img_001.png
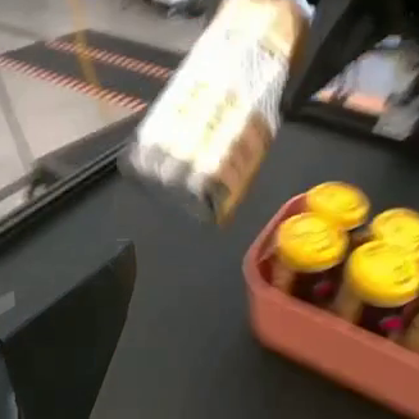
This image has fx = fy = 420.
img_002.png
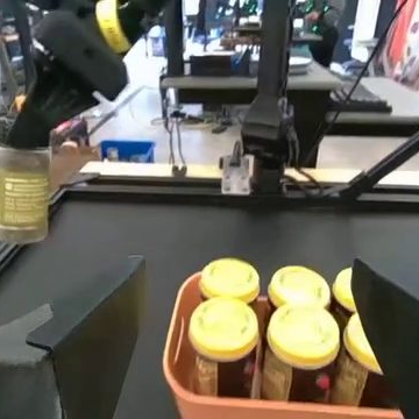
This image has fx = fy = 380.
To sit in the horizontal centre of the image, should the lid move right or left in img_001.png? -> left
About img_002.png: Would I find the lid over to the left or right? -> right
